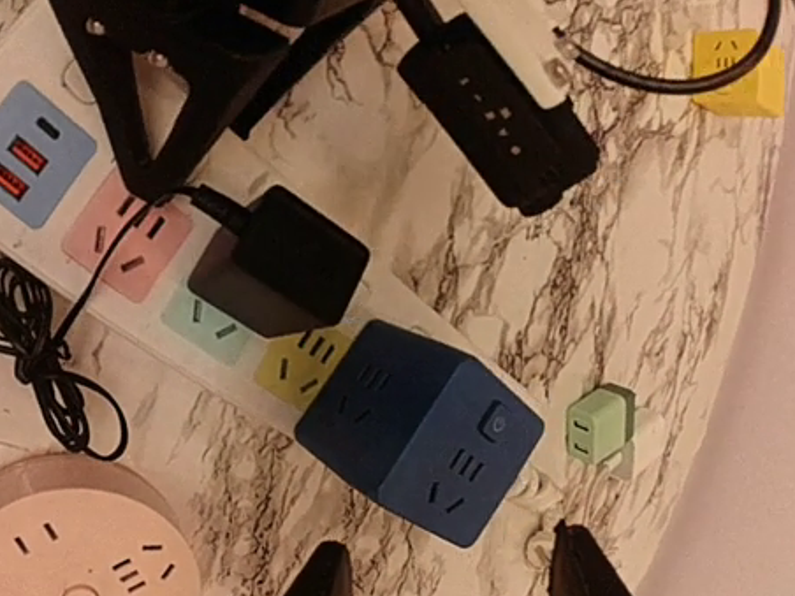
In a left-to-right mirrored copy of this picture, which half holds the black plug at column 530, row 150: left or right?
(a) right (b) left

(b)

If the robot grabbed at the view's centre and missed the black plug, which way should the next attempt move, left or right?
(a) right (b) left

(a)

